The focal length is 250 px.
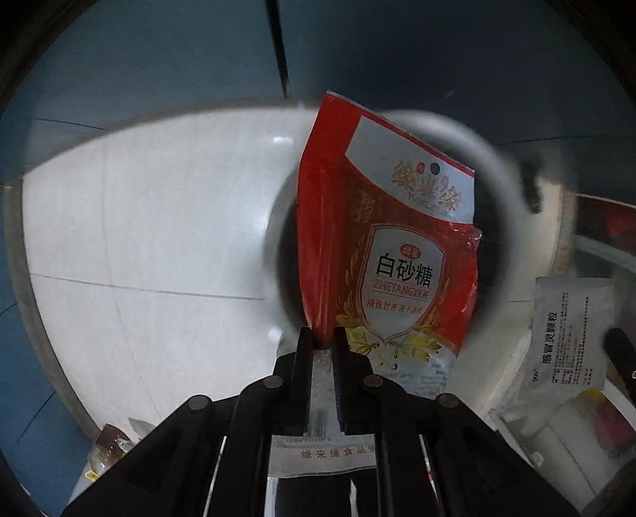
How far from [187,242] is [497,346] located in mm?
818

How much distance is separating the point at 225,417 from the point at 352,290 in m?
0.085

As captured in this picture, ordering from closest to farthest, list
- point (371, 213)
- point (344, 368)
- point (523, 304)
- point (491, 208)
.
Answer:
point (344, 368) < point (371, 213) < point (491, 208) < point (523, 304)

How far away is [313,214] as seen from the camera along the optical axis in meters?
0.112

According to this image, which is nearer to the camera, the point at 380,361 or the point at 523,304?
the point at 380,361

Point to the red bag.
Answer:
[392,254]

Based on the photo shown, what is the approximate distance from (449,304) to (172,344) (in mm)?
573

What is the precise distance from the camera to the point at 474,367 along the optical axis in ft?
1.826

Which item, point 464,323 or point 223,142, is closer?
point 464,323

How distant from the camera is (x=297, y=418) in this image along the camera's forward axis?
0.066 m

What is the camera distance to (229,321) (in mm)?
465

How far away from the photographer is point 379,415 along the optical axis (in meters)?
0.063

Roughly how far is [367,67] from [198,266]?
0.421 meters

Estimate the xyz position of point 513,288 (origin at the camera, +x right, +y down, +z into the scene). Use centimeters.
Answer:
(49.4, 4.5, 48.0)

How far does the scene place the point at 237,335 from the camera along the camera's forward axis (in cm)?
47.6

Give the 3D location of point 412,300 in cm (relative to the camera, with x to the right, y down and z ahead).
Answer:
(5.2, 1.7, 13.1)

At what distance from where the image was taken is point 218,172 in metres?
0.369

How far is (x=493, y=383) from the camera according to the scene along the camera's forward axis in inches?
23.45
